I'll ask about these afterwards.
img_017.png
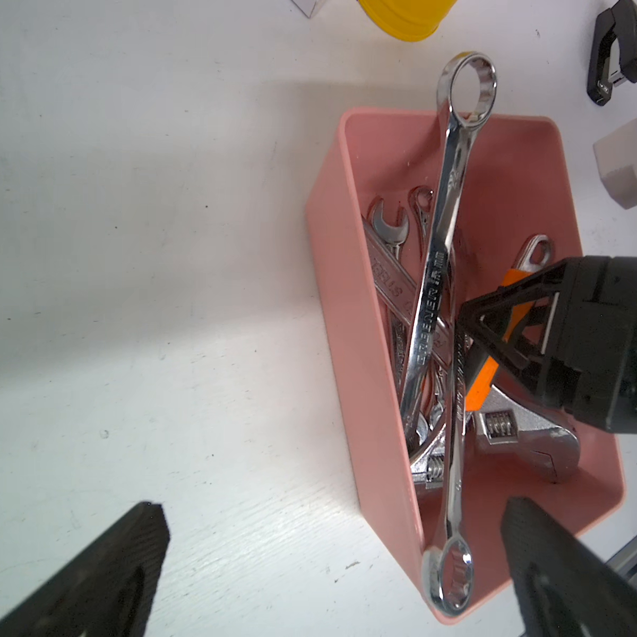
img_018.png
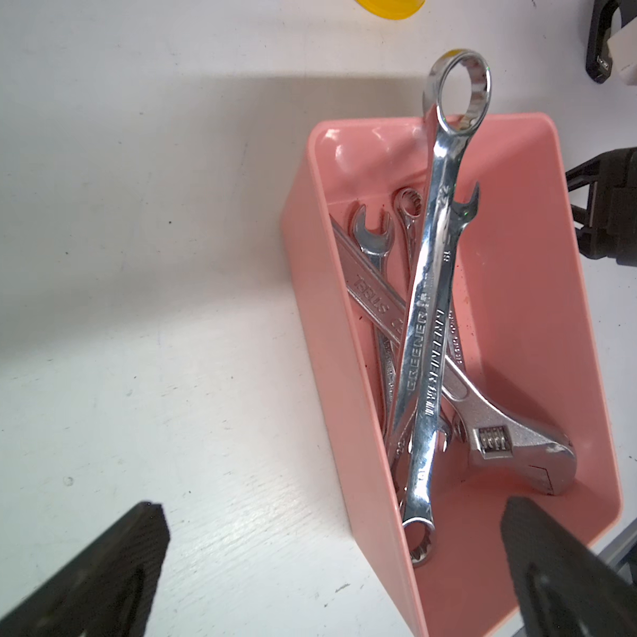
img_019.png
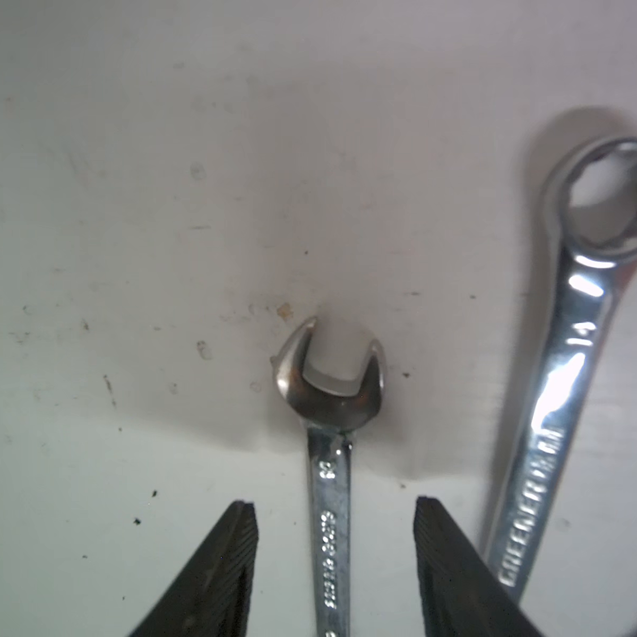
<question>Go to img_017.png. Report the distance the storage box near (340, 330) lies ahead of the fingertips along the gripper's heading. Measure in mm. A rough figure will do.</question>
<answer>126</answer>
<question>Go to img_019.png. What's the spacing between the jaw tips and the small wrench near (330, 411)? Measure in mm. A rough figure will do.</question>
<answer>27</answer>
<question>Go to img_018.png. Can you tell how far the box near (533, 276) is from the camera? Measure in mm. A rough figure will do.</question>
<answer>238</answer>
